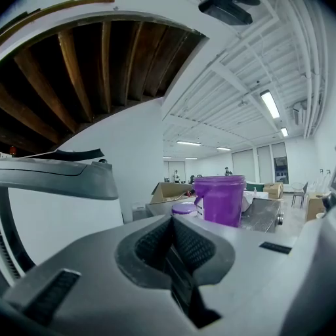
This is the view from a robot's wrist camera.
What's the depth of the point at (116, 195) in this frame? It's roughly 282 mm from the lens.
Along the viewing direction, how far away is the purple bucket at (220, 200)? Roughly 226 mm.
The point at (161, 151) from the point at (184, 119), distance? approx 1561 mm
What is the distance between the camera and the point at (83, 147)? Depth: 1089 mm.
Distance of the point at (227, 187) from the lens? 217 mm from the camera.
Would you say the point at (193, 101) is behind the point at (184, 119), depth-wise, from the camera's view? nope
